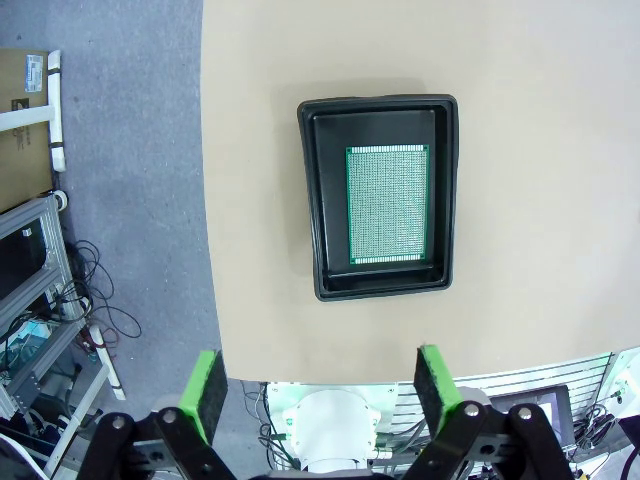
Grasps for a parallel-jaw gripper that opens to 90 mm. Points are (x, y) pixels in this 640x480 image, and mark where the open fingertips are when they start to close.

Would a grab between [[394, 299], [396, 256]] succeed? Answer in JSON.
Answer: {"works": true}

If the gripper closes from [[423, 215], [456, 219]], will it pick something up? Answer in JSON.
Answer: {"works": true}

